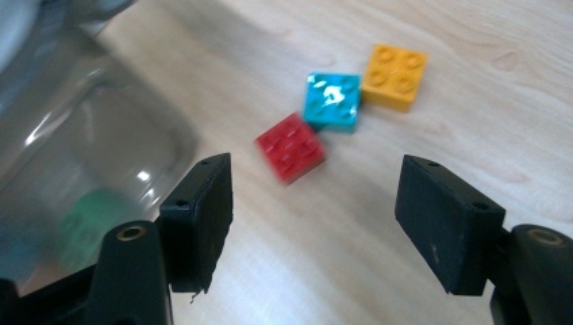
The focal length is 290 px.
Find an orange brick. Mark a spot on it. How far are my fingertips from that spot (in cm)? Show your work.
Where the fingertips would meet: at (309, 179), depth ~ 11.2 cm
Orange brick: at (396, 64), depth ~ 17.4 cm
Ahead = object depth - fingertip depth = 17.4 - 11.2 = 6.2 cm
Right of the fingertips ~ 5.7 cm
Down from the fingertips ~ -6.4 cm
Distance = sqrt(ahead**2 + right**2 + down**2) = sqrt(6.2**2 + 5.7**2 + (-6.4)**2) = 10.6 cm
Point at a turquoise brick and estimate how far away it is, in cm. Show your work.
Position in the image: (333, 92)
Edges: (329, 129), (333, 75)
Size in pixels = sqrt((333 - 329)**2 + (129 - 75)**2) = 54 px
Actual size ~ 3.4 cm
Depth = focal length * actual size / size in pixels = 290 * 3.4 / 54 = 18.3 cm
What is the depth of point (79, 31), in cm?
24.9
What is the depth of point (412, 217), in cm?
9.4
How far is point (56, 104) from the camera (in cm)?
23.8
